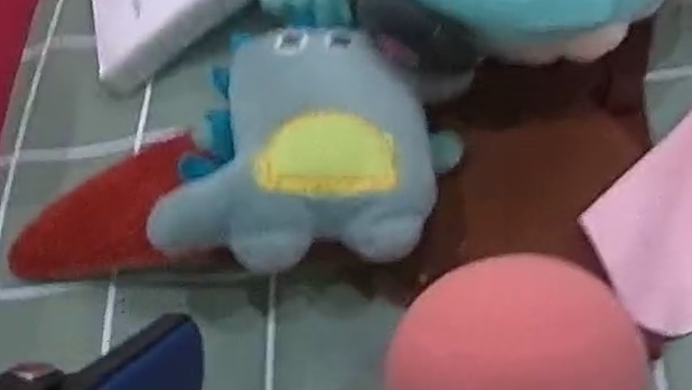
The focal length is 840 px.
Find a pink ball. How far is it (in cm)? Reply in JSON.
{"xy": [515, 374], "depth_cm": 14.7}
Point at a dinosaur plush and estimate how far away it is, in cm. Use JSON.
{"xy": [311, 165], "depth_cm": 18.4}
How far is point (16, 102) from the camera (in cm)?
26.4
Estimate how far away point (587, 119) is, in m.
0.226
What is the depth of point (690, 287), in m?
0.193
